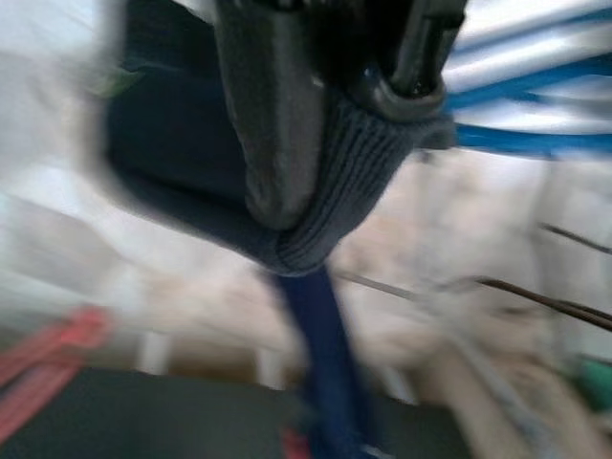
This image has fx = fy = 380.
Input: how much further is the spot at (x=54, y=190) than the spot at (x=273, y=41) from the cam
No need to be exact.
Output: by 0.81 metres
